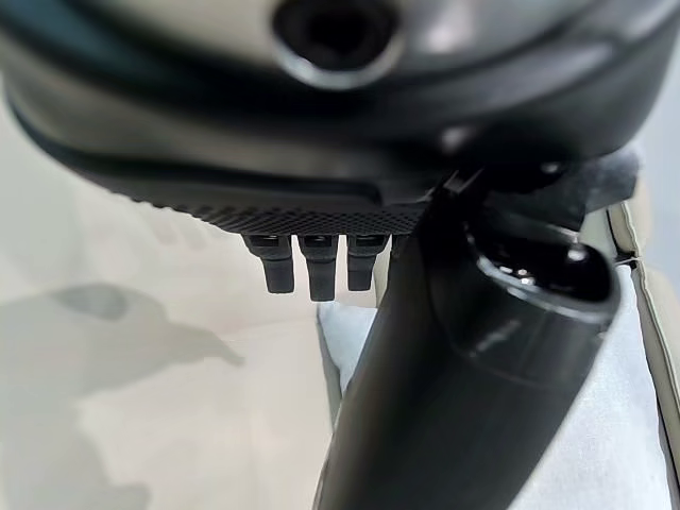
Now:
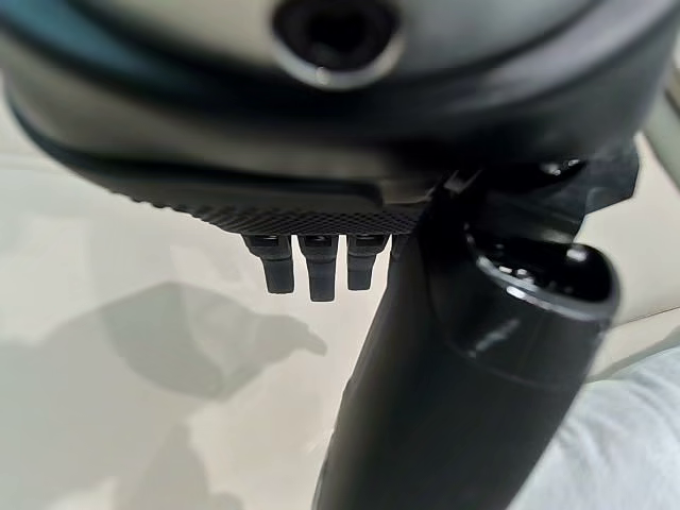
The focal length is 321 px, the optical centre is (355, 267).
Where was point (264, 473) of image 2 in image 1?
[198, 335]
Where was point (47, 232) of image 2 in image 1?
hidden
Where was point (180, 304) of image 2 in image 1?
hidden
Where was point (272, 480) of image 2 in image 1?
[205, 341]
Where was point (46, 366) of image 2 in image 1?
[21, 227]
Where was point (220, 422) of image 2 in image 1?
[164, 294]
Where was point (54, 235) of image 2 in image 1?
hidden
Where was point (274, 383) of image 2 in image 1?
[211, 274]
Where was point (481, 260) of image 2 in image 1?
on the gripper
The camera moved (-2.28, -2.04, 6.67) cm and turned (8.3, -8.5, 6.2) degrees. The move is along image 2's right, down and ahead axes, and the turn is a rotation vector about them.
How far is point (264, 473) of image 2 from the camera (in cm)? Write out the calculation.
Same point in image 1: (198, 335)
Lens distortion: small
With the camera's turn undone = (198, 335) rotated by (-8.3, 8.5, -6.2) degrees = (258, 394)
Parallax in y = 394 − 473 = -79 px
Pixels from centre = 394 − 267 = 127 px
Depth = (focal length × move down − pixels from centre × move ahead) / parallax = (321 × (-2.04) − 127 × 6.67) / (-79) = (-654.84 − 847.09) / (-79) = -1501.93 / (-79) = 19.0 cm
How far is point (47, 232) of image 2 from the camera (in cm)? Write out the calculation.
Same point in image 1: hidden, so can't triangulate
Estimated depth ≈ 16.3 cm
